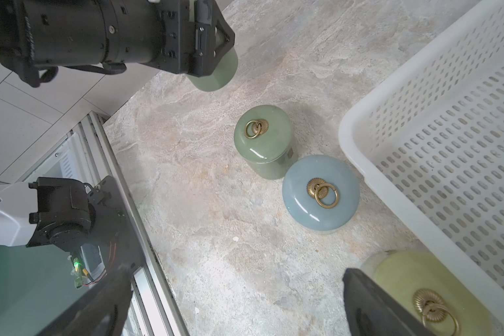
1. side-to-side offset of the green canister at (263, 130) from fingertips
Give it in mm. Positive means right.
34
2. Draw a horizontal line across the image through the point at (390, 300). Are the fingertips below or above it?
above
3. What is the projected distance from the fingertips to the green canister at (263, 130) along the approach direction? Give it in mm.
204
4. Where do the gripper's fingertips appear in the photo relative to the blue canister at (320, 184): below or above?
below
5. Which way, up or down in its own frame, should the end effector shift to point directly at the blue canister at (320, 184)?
down
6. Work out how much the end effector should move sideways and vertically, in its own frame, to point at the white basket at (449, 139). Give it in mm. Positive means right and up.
[278, -31]
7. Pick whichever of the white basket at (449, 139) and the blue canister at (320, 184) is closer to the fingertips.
blue canister
